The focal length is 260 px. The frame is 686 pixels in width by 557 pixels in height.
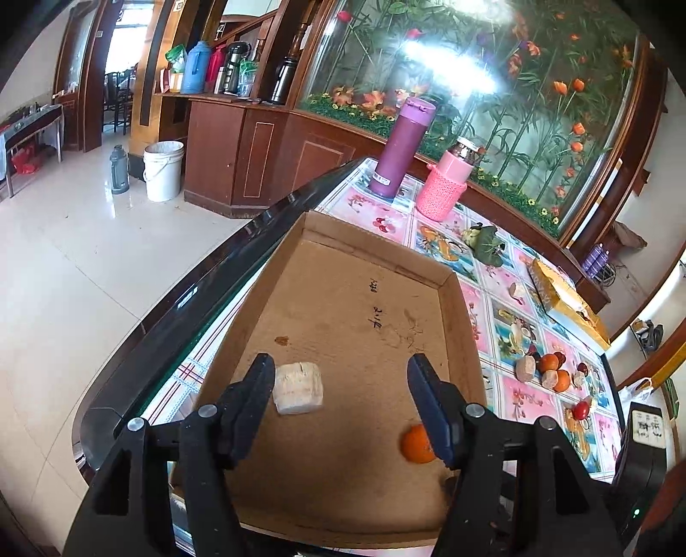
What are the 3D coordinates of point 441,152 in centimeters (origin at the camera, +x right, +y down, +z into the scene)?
(53.8, -73.3, 121.7)

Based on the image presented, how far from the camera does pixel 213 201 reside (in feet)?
4.842

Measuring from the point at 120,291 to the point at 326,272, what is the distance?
1.207 m

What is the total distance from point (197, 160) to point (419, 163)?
4.307 feet

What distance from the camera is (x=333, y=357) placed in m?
0.216

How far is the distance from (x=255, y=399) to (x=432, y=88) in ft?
4.881

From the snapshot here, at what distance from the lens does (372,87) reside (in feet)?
3.506

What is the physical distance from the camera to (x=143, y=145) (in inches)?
53.87

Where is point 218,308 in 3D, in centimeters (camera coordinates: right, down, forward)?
(-10.9, 1.8, 21.7)

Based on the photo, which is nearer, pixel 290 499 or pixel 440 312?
pixel 290 499

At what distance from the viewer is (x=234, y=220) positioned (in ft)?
5.017

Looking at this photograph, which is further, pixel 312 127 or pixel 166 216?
pixel 166 216

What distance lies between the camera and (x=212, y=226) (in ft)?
4.686

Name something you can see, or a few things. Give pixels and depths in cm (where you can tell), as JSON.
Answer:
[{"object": "pale beige chunk", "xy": [298, 388], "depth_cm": 15.7}, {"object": "shallow cardboard tray", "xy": [461, 309], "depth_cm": 28.4}, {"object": "purple flask", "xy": [401, 148], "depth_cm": 45.5}, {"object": "yellow packet", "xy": [566, 296]}, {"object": "pink-sleeved bottle", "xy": [446, 184], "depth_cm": 46.6}, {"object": "orange", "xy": [416, 444], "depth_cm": 16.2}]

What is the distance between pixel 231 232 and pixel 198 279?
4.455 feet

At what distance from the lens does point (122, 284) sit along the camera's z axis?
3.115 feet

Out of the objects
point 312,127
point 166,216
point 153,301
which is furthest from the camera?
point 166,216

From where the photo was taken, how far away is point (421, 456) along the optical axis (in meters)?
0.158
